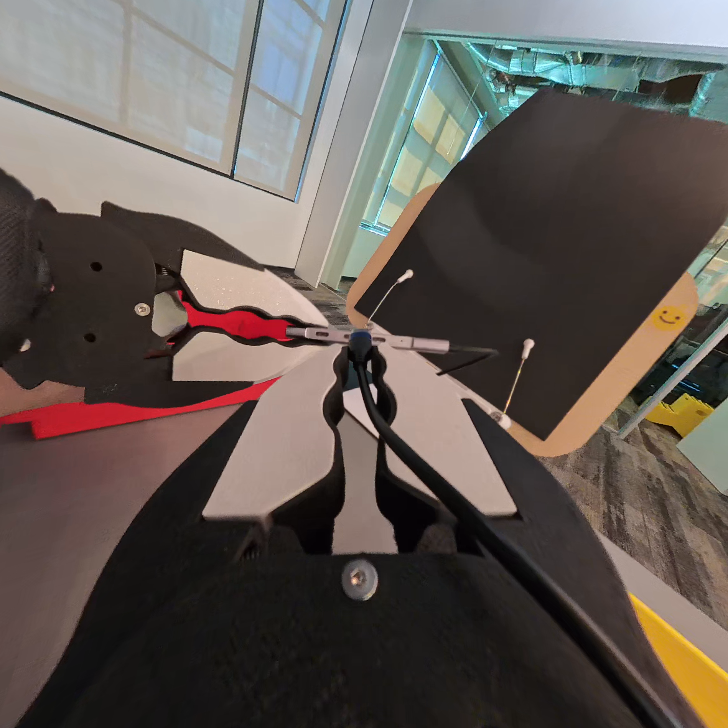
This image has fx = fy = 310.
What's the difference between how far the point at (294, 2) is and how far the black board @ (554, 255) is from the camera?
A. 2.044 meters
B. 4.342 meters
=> A. 2.044 meters
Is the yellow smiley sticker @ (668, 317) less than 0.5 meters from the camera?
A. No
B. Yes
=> B. Yes
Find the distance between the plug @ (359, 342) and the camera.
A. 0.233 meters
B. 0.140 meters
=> B. 0.140 meters
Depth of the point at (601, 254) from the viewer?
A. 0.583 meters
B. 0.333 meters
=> B. 0.333 meters
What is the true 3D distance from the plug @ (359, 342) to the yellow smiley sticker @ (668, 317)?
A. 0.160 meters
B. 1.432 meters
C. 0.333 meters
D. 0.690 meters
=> C. 0.333 meters
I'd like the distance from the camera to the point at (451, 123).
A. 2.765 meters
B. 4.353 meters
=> B. 4.353 meters
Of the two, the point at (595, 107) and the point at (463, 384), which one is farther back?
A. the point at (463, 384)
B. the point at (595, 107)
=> B. the point at (595, 107)
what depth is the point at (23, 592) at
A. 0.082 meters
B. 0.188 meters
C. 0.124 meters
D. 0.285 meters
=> B. 0.188 meters
